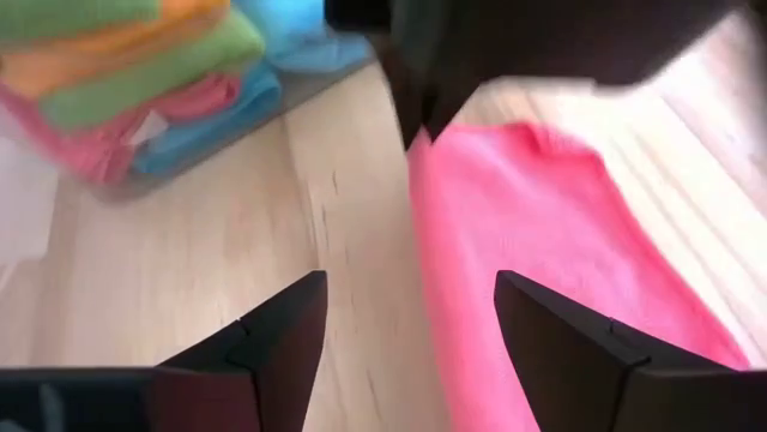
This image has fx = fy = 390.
**Question:** would the gripper's fingertips end up short of the green towel near [86, 103] after going 10 centimeters forward? Format: JSON
**Answer:** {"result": false}

**Question:** Of the pink cloth near [520, 210] and the blue towel near [187, 142], which would the gripper's fingertips have to travel farther to reach? Format: JSON
**Answer:** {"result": "blue towel"}

**Question:** Is the pink cloth near [520, 210] found to the left or right of the green towel near [86, 103] in this wrist-cam image? Format: JSON
**Answer:** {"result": "right"}

**Question:** To move toward the green towel near [86, 103], should the gripper go up or down in the image? Format: JSON
**Answer:** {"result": "up"}

